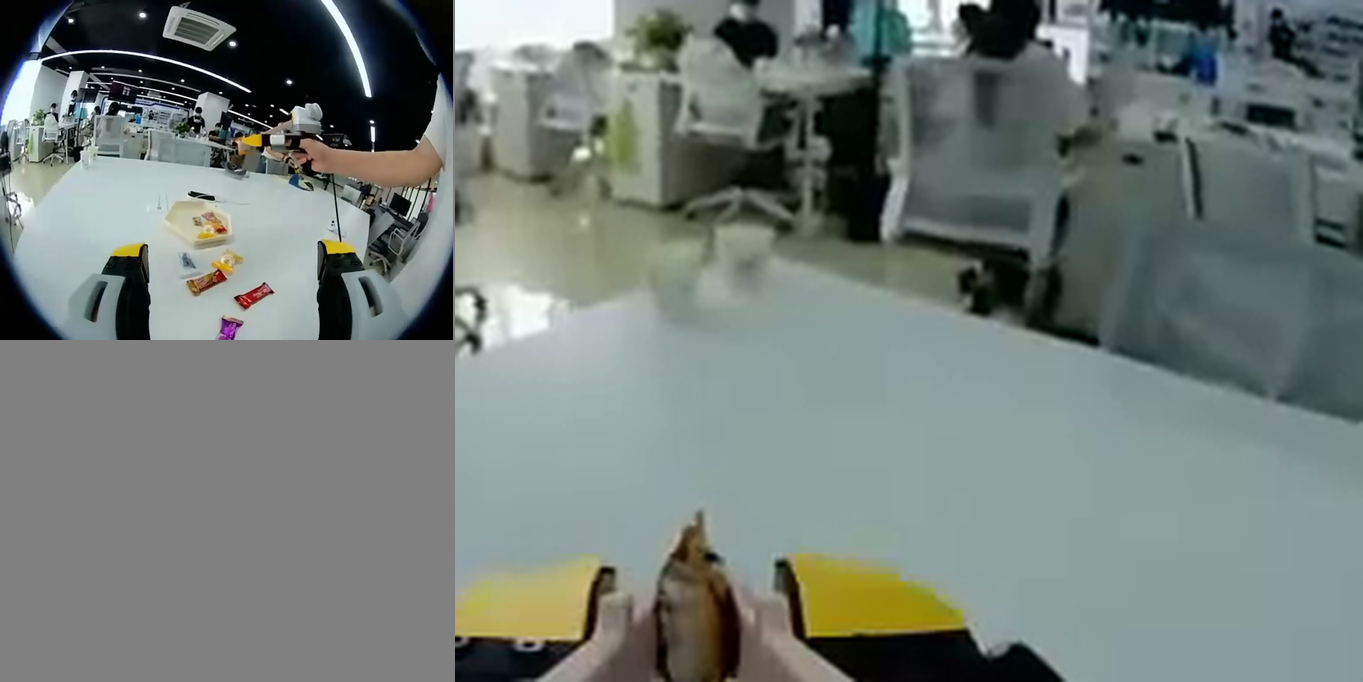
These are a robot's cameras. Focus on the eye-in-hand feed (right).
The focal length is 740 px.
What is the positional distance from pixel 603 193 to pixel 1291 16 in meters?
5.71

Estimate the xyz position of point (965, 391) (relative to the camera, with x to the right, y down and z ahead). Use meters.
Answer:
(0.060, 0.053, 0.780)

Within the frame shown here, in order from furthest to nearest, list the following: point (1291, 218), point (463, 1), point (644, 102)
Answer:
point (463, 1) > point (644, 102) > point (1291, 218)

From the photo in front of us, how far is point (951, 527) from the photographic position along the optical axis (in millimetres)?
581

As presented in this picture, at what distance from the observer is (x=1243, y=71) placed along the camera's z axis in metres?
5.34

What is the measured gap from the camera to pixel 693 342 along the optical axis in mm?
819

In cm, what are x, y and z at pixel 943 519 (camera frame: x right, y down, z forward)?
(3.3, 14.4, 58.8)

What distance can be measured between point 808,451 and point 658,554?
0.18 meters

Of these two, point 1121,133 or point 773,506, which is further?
point 1121,133

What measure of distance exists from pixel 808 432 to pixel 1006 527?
20.9cm

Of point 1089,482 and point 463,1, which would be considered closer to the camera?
point 1089,482

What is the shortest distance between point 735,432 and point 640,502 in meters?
0.13

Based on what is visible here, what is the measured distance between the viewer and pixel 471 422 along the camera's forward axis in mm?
606

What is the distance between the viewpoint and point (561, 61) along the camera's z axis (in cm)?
387.9

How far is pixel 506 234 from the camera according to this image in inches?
129.05

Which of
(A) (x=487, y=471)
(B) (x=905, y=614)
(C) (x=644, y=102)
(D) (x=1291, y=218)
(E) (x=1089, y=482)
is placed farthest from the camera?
(C) (x=644, y=102)

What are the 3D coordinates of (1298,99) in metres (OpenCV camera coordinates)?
(3.106, -1.623, 4.892)

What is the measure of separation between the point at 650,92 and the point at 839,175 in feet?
3.60

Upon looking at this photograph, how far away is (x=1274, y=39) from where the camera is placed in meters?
5.49

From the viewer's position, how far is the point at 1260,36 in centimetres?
553.0

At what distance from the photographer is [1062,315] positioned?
2.42 m

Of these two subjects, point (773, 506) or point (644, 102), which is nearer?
point (773, 506)

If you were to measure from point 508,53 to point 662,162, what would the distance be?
1595 mm
